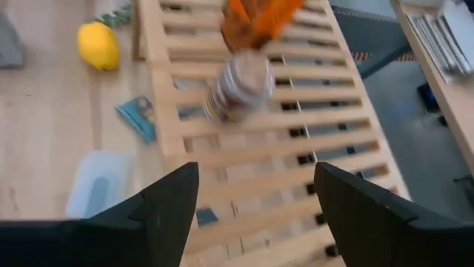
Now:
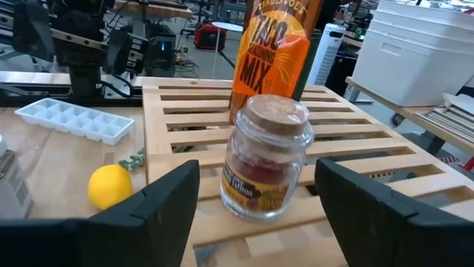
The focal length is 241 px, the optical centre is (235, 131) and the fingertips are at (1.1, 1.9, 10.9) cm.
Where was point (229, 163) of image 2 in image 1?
[214, 92]
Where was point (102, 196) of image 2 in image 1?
[93, 57]
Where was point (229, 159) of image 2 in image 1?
[214, 91]
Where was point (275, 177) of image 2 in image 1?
[243, 109]
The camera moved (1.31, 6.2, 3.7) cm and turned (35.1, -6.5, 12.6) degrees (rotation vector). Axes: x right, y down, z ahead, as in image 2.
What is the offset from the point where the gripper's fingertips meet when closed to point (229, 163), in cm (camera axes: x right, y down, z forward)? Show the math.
Same point in image 1: (214, 92)
Lens distortion: small
With the camera's turn undone = (214, 92) rotated by (-35.1, 6.5, -12.6) degrees = (250, 250)
Disparity in y = 250 - 163 = 87 px
Pixels from centre = 250 - 131 = 119 px
Depth = (focal length × move down - pixels from centre × move ahead) / disparity = (241 × 6.2 - 119 × 3.7) / 87 = (1494.2 - 440.3) / 87 = 1053.9 / 87 = 12.1 cm
Right of the camera = (x - centre x) × depth / focal length = (229 - 235) × 12.1 / 241 = -0.3 cm
Down from the camera = (y - centre y) × depth / focal length = (163 - 131) × 12.1 / 241 = 1.6 cm
Offset = (right, down, depth) - fingertips = (-0.3, 1.6, 12.1) - (1.1, 1.9, 10.9) = (-1.4, -0.3, 1.2) cm
Between the fingers? maybe
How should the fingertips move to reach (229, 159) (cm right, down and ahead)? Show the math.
Same point in image 1: (214, 91)
Lens distortion: small
With the camera's turn undone = (214, 91) rotated by (-35.1, 6.5, -12.6) degrees = (250, 249)
Disparity in y = 249 - 159 = 90 px
Pixels from centre = 249 - 131 = 118 px
Depth = (focal length × move down - pixels from centre × move ahead) / disparity = (241 × 6.2 - 118 × 3.7) / 90 = (1494.2 - 436.6) / 90 = 1057.6 / 90 = 11.8 cm
Right of the camera = (x - centre x) × depth / focal length = (229 - 235) × 11.8 / 241 = -0.3 cm
Down from the camera = (y - centre y) × depth / focal length = (159 - 131) × 11.8 / 241 = 1.4 cm
Offset = (right, down, depth) - fingertips = (-0.3, 1.4, 11.8) - (1.1, 1.9, 10.9) = (-1.4, -0.5, 0.9) cm
Between the fingers? maybe
